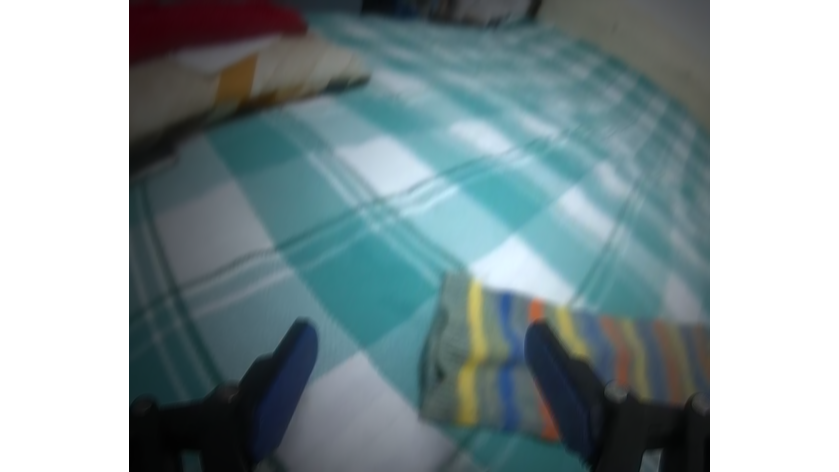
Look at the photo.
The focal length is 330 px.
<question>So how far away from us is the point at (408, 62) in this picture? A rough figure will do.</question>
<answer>22 in</answer>
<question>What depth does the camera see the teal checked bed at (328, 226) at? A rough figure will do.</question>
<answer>9 in</answer>
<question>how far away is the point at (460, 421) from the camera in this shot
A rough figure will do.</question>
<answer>6 in</answer>
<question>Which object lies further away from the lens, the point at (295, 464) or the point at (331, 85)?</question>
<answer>the point at (331, 85)</answer>
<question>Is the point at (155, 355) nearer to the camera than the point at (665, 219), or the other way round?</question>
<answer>the point at (155, 355)</answer>
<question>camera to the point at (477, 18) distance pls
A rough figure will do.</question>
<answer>67 in</answer>
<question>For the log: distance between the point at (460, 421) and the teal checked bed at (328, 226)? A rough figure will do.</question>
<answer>6 in</answer>
